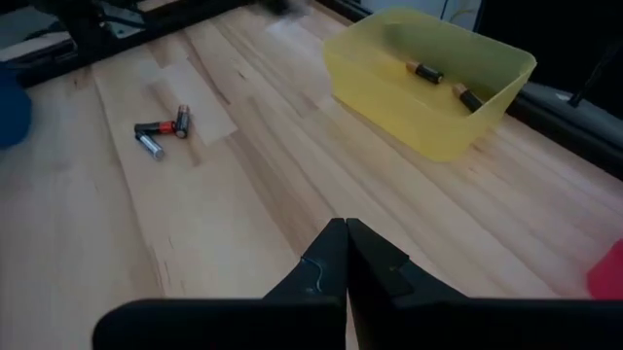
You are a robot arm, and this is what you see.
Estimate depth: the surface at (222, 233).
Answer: 29.0 cm
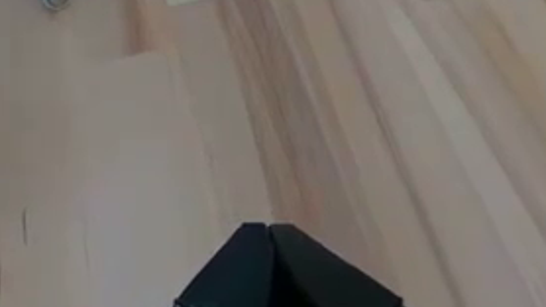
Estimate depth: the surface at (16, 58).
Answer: 27.4 cm
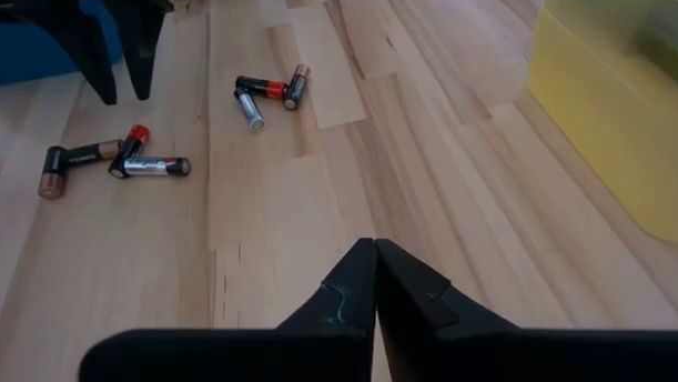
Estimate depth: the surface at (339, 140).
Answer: 29.0 cm
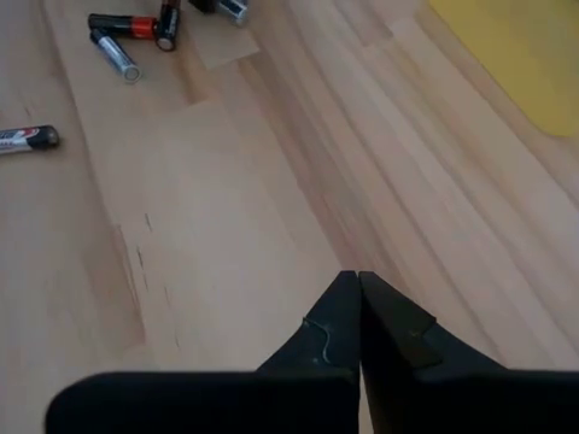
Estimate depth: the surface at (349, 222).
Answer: 22.9 cm
